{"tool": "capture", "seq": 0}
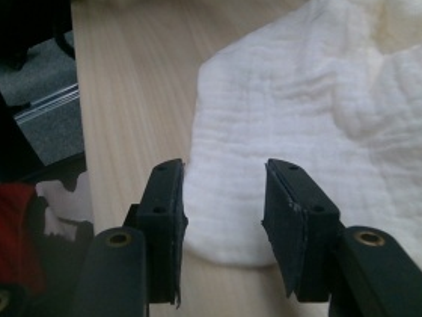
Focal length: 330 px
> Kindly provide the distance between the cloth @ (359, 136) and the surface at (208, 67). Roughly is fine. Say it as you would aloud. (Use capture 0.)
ten centimetres
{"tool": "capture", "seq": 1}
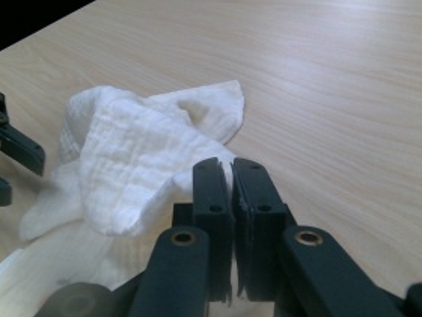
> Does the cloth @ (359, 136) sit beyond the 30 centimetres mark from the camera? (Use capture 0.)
no
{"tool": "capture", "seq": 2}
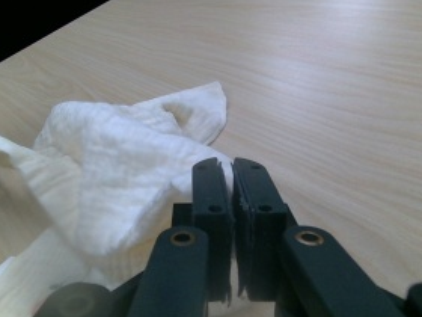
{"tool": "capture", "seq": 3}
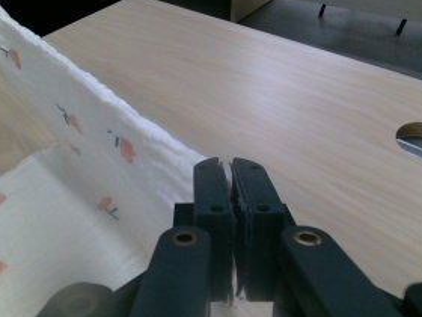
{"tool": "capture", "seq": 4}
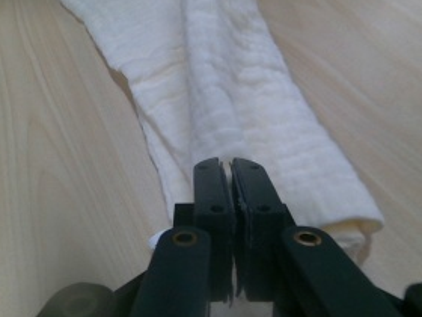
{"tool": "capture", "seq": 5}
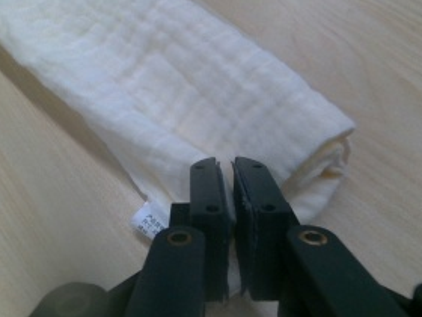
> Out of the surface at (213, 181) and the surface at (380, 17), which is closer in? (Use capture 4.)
the surface at (213, 181)
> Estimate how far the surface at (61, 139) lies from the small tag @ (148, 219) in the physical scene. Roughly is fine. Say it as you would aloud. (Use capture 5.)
six centimetres
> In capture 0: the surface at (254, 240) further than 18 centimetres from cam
no
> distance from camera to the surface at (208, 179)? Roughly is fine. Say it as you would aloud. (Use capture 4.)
nine centimetres
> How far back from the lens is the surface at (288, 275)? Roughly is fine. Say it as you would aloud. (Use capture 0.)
eight centimetres
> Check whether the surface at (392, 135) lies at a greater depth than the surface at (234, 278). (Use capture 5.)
yes
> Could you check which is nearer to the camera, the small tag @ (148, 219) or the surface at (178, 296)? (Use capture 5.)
the surface at (178, 296)
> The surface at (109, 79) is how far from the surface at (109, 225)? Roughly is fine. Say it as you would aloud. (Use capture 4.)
ten centimetres
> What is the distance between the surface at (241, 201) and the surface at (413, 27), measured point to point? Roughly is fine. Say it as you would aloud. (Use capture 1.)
thirty-three centimetres
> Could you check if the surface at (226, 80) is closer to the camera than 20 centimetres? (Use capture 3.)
no
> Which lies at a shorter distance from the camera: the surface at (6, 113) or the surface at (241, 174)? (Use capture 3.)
the surface at (241, 174)
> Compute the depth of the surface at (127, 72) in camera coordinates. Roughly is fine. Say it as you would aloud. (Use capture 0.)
twenty-two centimetres
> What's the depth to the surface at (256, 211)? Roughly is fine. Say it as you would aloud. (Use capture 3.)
seven centimetres
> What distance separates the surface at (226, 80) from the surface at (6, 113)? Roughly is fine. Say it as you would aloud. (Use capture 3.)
twenty-seven centimetres
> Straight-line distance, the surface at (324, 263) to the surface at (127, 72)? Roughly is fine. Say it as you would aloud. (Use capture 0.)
eighteen centimetres
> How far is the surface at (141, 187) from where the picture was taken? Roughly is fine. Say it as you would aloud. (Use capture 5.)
eleven centimetres
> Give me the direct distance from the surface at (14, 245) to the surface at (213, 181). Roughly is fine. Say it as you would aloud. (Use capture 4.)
eleven centimetres
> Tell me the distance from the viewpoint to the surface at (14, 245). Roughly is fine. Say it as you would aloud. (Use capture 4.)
fourteen centimetres
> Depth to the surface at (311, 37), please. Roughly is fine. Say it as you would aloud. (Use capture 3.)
one hundred sixty-four centimetres
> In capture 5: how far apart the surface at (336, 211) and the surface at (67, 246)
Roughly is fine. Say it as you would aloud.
ten centimetres
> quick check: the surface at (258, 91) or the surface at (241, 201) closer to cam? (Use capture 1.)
the surface at (241, 201)
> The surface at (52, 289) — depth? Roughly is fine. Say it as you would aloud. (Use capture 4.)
thirteen centimetres
